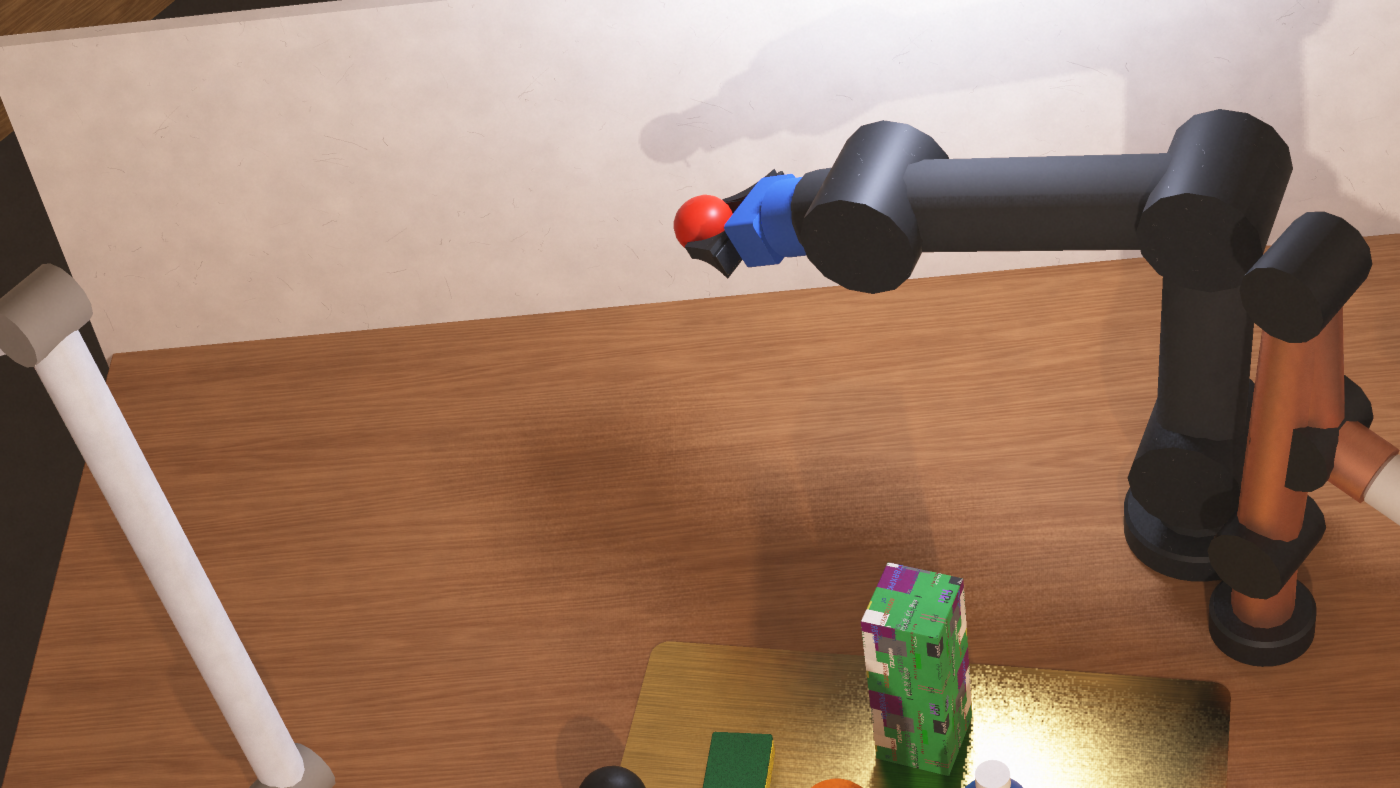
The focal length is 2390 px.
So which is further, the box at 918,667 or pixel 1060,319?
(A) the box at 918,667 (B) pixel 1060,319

B

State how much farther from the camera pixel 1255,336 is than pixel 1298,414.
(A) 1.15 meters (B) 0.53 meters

B

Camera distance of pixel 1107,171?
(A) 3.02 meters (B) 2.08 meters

B

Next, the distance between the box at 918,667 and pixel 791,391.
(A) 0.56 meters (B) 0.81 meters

A

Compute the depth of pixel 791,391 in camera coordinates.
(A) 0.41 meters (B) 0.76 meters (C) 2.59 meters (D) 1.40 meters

C

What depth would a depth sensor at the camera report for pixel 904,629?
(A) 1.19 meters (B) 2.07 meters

B

